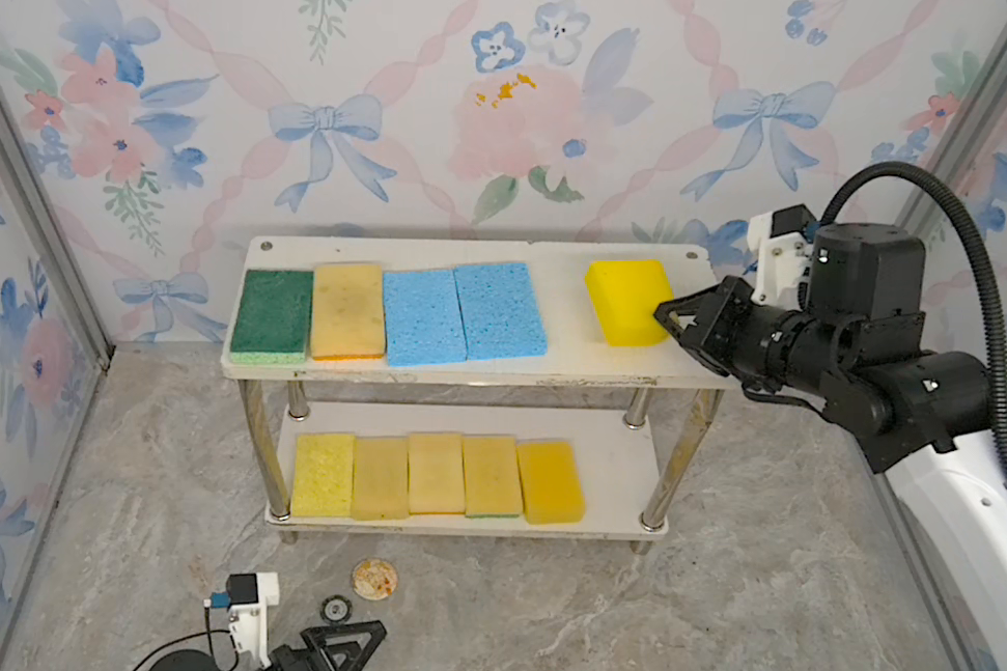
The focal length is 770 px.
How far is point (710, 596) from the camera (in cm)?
97.0
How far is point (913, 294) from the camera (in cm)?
51.5
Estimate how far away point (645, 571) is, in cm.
98.8
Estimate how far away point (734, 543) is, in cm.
101.6
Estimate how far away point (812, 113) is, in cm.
97.0
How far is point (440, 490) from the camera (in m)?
0.963
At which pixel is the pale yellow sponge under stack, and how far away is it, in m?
(346, 322), 0.744 m
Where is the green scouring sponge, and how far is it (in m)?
(274, 312), 0.749 m
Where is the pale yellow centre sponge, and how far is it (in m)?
(381, 466), 0.991 m
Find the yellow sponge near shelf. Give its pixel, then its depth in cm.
(553, 492), 96.3 cm
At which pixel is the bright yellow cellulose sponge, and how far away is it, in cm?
(325, 482), 97.6 cm
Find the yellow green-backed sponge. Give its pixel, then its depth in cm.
(490, 462), 98.9 cm
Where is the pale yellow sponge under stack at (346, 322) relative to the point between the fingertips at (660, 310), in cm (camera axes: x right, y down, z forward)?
-29.4, 0.8, 2.2
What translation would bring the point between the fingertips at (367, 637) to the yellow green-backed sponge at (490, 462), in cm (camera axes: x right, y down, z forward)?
13.8, -16.1, 23.5
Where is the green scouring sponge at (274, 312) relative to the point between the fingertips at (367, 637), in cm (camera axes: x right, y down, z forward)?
-9.0, -31.5, -0.6
